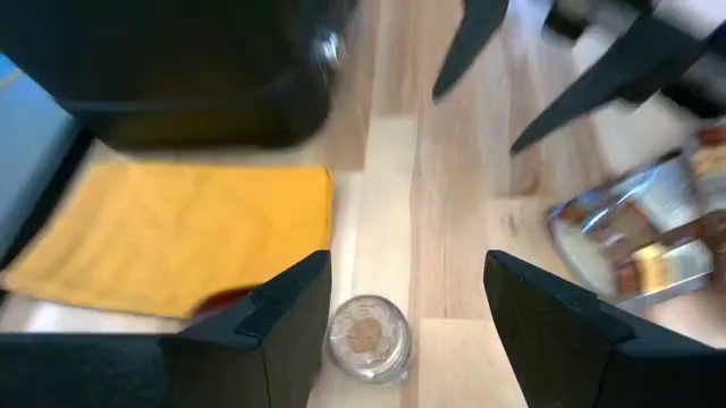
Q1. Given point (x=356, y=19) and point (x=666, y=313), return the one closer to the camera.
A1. Point (x=666, y=313).

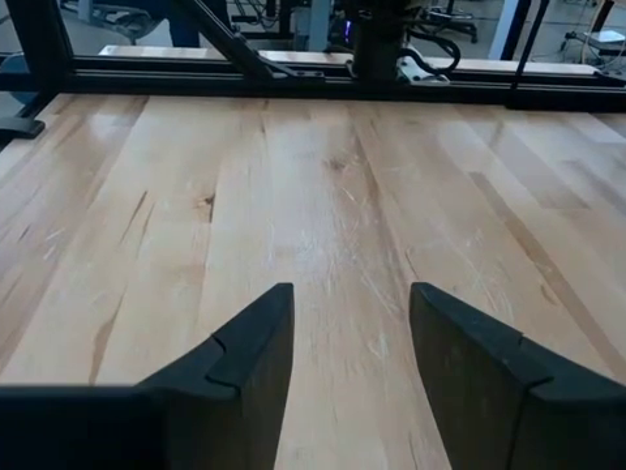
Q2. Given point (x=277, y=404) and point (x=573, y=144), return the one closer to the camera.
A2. Point (x=277, y=404).

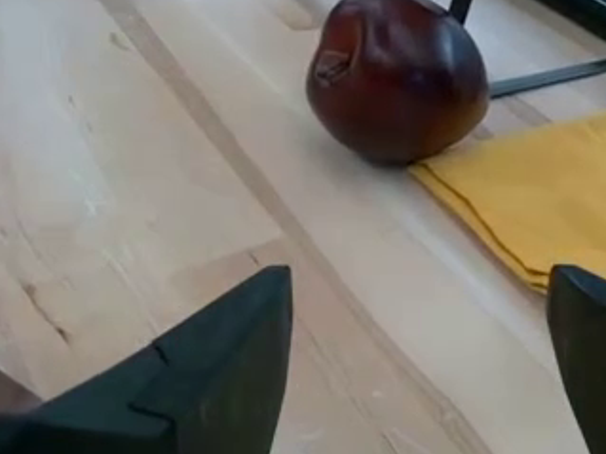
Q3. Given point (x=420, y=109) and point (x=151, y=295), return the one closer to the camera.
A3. Point (x=151, y=295).

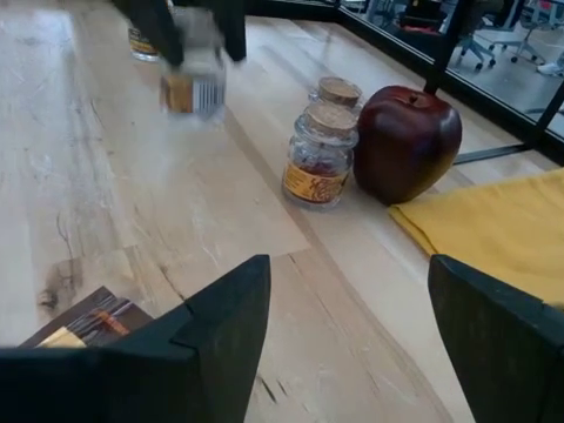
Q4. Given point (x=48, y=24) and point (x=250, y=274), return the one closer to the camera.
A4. Point (x=250, y=274).

